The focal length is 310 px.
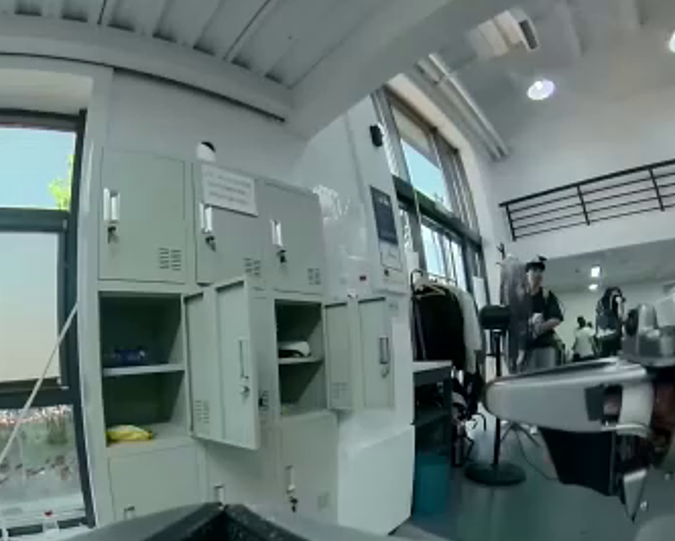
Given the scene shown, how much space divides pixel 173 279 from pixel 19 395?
0.941 m

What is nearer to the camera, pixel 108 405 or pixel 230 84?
pixel 108 405

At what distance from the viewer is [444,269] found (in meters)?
4.300

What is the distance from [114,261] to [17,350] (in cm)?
85.6

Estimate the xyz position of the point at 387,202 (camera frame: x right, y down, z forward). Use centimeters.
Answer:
(43.1, -58.1, 282.4)

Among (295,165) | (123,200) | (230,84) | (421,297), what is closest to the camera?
(123,200)

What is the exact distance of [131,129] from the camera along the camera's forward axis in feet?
4.138

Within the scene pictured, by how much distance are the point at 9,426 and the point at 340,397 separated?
4.797 feet

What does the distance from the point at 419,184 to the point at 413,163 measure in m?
0.322

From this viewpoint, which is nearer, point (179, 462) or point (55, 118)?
point (179, 462)

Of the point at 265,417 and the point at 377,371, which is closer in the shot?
the point at 265,417

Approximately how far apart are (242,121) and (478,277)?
15.330 feet

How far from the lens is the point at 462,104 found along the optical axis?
18.223ft

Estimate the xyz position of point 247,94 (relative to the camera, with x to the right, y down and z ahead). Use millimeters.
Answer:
(-469, -1092, 1796)

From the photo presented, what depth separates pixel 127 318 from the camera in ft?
3.160

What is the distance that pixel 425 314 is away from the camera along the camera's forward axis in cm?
293.4

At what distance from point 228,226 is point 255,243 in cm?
11.0

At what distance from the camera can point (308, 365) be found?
131.2 centimetres

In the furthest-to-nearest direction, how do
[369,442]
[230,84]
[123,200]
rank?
1. [230,84]
2. [369,442]
3. [123,200]

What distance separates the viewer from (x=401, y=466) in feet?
4.337

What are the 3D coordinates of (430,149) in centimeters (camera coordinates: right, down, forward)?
(154.0, -195.8, 530.4)

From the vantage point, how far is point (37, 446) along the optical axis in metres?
0.798

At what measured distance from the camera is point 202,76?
156.6 centimetres
